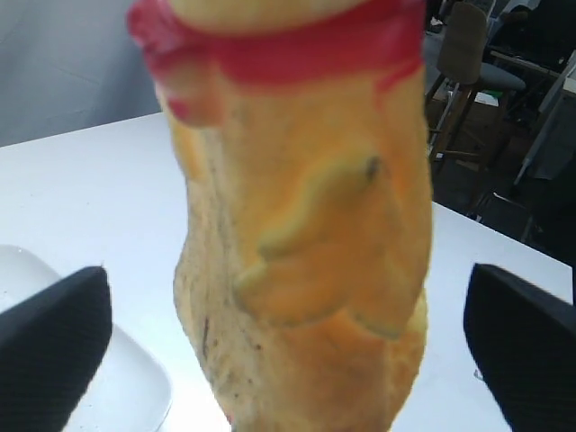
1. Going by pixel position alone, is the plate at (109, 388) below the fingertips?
Yes.
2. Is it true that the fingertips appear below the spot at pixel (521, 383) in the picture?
No.
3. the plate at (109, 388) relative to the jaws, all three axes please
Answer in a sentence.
To touch the plate at (109, 388), the robot must shift its gripper 13.1 centimetres left, 17.3 centimetres down and 15.5 centimetres forward.
